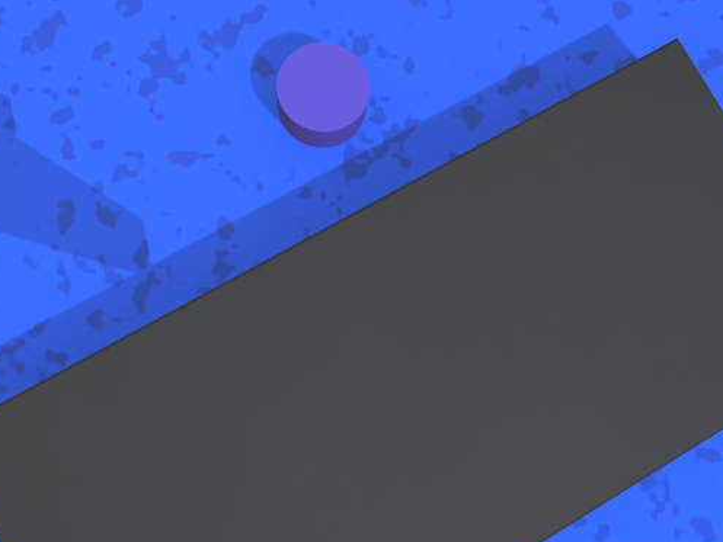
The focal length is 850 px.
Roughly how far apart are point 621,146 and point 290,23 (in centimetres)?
9.9

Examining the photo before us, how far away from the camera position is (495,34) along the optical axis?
251mm

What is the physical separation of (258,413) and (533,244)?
8.1 cm

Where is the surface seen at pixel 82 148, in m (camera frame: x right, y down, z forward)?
(-0.077, -0.033, 0.236)

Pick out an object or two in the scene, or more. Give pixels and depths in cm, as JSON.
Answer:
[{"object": "box", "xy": [415, 382], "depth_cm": 21.0}, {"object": "cap", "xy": [322, 95], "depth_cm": 22.9}]

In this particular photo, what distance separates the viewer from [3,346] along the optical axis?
0.226 metres

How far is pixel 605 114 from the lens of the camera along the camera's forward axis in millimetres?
225

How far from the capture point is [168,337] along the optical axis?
0.680 ft

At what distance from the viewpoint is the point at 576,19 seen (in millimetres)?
254

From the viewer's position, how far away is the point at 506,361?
21.2 centimetres

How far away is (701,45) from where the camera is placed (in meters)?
0.255

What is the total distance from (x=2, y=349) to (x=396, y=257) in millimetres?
107

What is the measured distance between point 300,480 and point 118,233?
0.085 metres

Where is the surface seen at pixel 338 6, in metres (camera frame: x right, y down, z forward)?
(-0.007, -0.076, 0.249)

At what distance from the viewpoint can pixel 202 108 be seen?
0.241 m
